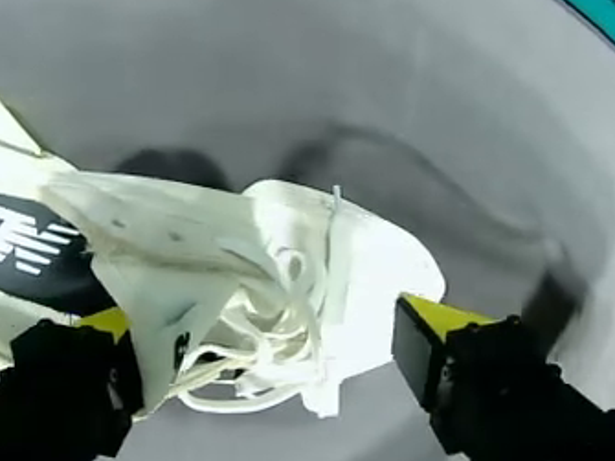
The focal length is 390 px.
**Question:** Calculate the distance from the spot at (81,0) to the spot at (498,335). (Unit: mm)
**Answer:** 240

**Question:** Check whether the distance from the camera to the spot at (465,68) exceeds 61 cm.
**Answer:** No.

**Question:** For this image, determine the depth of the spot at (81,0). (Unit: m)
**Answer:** 0.160

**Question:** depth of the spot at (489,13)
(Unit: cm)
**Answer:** 25.4

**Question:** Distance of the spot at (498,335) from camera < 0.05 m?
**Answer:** No.

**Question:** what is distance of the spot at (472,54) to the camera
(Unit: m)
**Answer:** 0.253

